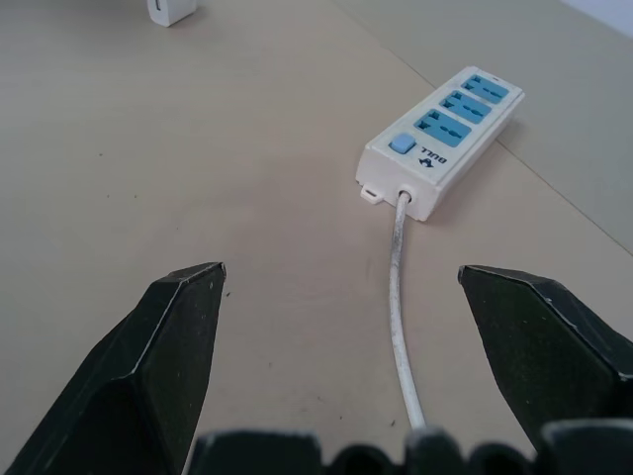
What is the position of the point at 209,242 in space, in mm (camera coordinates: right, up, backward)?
(-64, -4, -243)

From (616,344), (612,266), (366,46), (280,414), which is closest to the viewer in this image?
(616,344)

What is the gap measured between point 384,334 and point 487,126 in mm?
179

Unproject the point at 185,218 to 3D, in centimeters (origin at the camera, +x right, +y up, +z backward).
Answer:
(-8.1, 1.2, -25.2)

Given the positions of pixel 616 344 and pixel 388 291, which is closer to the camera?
pixel 616 344

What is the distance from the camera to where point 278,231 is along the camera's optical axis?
10.17 inches

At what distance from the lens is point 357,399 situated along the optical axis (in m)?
0.198

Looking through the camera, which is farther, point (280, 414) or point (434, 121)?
point (434, 121)

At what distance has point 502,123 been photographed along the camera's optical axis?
0.308m

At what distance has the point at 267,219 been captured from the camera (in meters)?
0.263

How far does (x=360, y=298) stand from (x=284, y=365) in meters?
0.062

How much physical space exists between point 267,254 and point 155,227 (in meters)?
0.072

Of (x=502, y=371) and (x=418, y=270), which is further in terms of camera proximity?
(x=418, y=270)

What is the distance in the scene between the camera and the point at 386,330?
8.84 inches

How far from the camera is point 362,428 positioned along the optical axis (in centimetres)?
18.9

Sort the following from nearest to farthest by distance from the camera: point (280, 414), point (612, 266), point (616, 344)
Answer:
point (616, 344), point (280, 414), point (612, 266)

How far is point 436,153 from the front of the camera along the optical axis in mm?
260

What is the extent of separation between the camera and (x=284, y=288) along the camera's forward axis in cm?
23.1

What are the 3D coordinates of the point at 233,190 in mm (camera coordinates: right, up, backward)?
(-54, 33, -274)

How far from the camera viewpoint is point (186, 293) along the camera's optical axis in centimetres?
7.5

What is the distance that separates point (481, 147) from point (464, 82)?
0.078 m

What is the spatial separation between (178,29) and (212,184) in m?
0.214

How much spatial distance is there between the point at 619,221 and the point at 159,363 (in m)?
0.369
